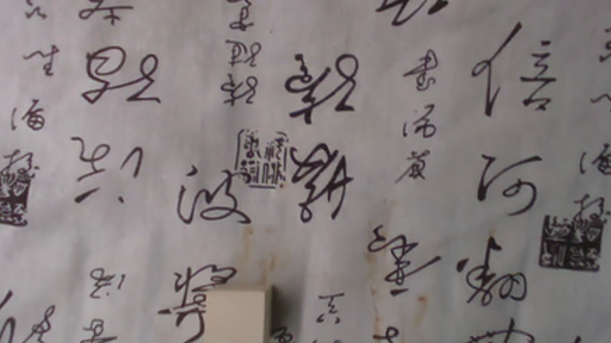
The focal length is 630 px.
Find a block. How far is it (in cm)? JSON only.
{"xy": [238, 304], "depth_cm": 33.3}
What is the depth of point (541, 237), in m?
0.34
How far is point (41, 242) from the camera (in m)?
0.34
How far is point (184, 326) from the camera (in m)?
0.34
